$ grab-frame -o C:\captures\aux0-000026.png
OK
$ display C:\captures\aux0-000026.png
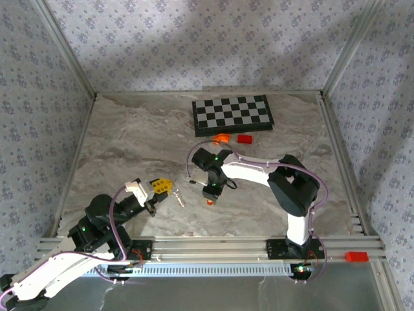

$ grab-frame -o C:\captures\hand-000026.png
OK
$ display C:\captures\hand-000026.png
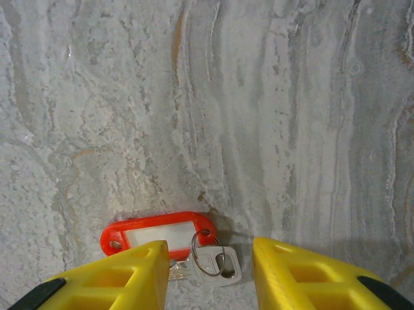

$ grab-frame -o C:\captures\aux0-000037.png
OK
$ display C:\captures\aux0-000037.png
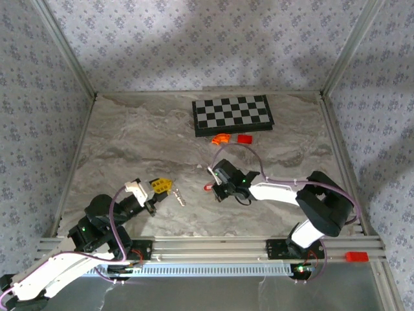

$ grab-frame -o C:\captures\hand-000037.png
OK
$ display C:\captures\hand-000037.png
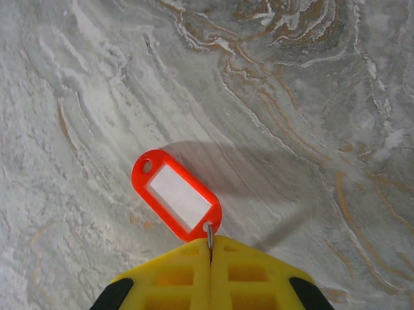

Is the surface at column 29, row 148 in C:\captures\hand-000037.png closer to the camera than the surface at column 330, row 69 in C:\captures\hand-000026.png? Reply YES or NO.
NO
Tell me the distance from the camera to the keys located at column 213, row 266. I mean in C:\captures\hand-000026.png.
Approximately 11.0 centimetres
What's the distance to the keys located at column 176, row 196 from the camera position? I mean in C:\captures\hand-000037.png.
Approximately 11.3 centimetres
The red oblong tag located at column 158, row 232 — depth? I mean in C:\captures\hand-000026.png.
Approximately 10.6 centimetres
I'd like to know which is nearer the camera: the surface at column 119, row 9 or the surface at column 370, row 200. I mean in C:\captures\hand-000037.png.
The surface at column 370, row 200
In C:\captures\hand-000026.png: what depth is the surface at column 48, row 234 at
Approximately 10.9 centimetres
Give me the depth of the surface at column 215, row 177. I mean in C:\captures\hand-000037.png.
Approximately 11.3 centimetres
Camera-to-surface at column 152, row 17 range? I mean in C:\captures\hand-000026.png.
Approximately 8.2 centimetres
